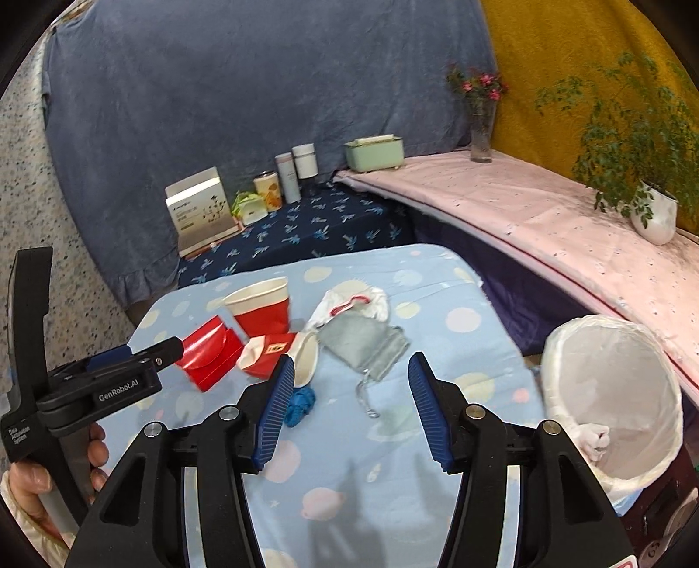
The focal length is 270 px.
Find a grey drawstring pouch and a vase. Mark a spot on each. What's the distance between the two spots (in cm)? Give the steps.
Grey drawstring pouch: at (370, 346), depth: about 31.5 cm
Vase: at (481, 111), depth: about 81.3 cm
Difference in the image plane: about 93.9 cm
Depth difference = 81.3 - 31.5 = 49.8 cm
Total distance = sqrt(difference in the image plane^2 + depth difference^2) = sqrt(93.9^2 + 49.8^2) = 106.3 cm
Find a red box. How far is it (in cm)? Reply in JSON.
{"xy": [214, 348], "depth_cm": 31.4}
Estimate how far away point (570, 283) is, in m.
0.327
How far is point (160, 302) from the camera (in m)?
0.532
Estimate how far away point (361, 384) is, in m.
0.291
